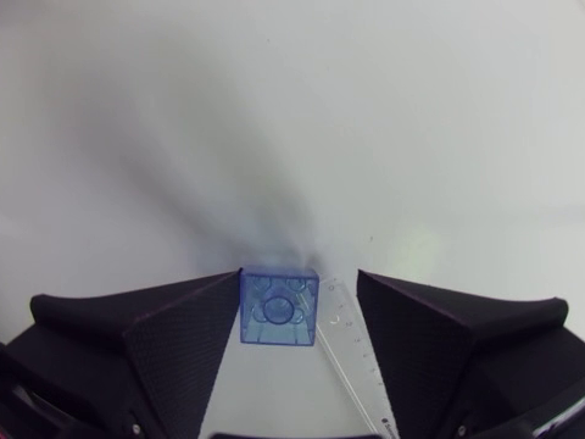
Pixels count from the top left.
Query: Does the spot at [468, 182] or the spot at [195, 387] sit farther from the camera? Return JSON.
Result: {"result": "spot at [468, 182]"}
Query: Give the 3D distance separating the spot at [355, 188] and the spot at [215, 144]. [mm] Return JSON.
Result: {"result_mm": 72}
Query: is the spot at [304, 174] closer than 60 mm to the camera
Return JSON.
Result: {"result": false}
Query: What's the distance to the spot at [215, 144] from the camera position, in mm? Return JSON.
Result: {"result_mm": 130}
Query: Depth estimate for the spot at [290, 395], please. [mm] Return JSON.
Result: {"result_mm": 132}
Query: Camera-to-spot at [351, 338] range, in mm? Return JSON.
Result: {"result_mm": 132}
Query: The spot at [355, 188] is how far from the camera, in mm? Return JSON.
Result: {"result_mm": 133}
